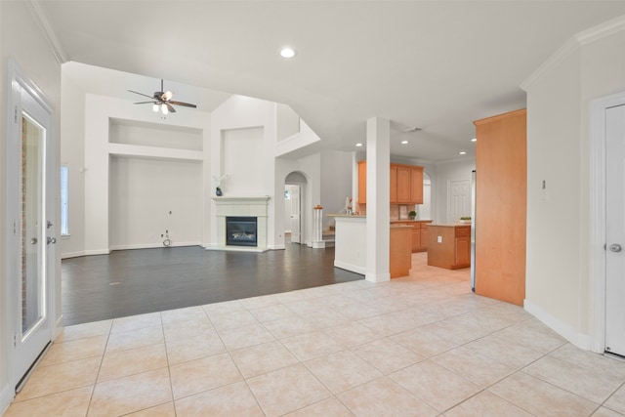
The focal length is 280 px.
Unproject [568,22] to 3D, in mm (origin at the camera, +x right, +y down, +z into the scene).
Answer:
(2036, -1474, 2258)

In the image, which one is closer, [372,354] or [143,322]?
[372,354]

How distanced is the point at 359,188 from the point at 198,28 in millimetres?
5885

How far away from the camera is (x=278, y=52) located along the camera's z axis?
2.73 meters

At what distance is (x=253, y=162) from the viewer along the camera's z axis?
28.8 feet

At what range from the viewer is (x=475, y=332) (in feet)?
8.96

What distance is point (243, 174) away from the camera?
8.82 m

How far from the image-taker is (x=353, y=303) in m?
3.57

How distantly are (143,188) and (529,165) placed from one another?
30.0 feet

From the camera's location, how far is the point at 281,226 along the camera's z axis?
8.53 m

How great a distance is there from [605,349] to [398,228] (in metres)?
2.99

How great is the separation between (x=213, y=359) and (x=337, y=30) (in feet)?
9.41

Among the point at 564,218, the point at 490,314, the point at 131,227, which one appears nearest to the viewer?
the point at 564,218

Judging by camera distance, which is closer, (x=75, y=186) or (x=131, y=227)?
(x=75, y=186)

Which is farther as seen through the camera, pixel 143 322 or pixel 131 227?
pixel 131 227

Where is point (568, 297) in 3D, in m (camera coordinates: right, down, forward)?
(2.35, 0.81, 2.61)

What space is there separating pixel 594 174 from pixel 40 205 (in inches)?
181

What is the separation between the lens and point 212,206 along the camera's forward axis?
345 inches

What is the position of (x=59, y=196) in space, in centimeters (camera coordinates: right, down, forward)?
(-248, -11, 278)

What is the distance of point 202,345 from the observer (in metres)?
2.47

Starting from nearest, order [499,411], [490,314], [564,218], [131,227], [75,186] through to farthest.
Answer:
[499,411], [564,218], [490,314], [75,186], [131,227]

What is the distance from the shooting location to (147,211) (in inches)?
335

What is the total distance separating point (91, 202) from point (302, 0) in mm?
7873
